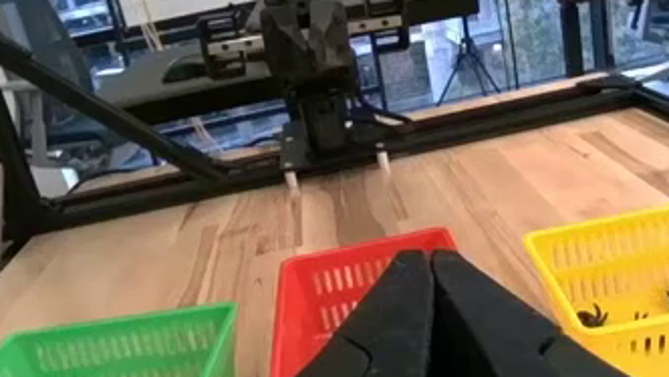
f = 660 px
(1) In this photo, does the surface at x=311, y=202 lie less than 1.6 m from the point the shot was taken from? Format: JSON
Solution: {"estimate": true}
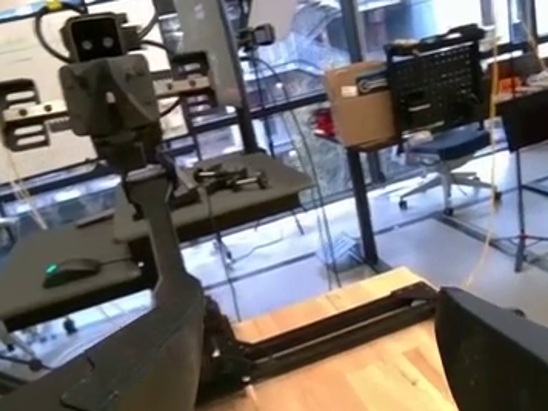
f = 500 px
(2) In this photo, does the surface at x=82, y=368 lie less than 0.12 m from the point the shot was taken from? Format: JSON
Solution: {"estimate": true}
